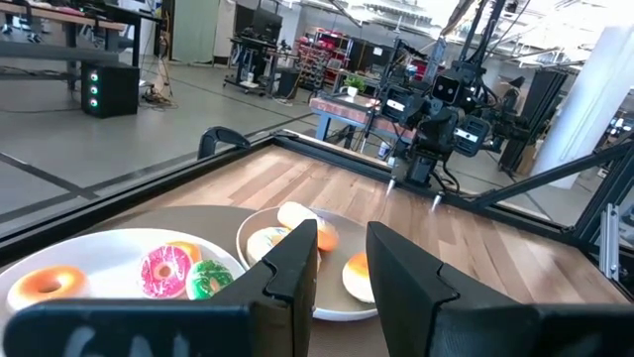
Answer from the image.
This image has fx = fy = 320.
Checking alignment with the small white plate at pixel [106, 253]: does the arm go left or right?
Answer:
left
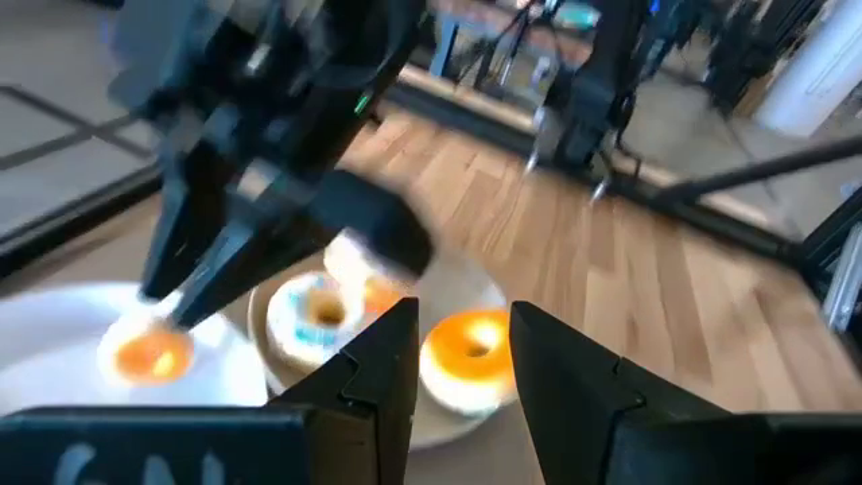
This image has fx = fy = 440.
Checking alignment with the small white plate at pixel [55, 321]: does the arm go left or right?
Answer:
left
